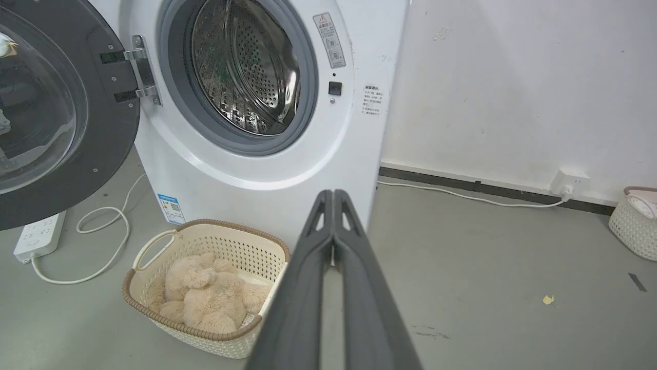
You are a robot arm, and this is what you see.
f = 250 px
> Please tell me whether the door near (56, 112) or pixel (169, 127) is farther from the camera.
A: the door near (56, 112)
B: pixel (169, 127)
B
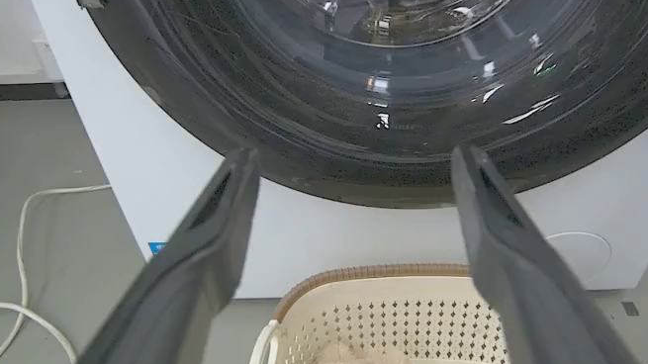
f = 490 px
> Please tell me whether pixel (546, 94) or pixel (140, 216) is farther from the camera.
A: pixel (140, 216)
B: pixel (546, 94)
A
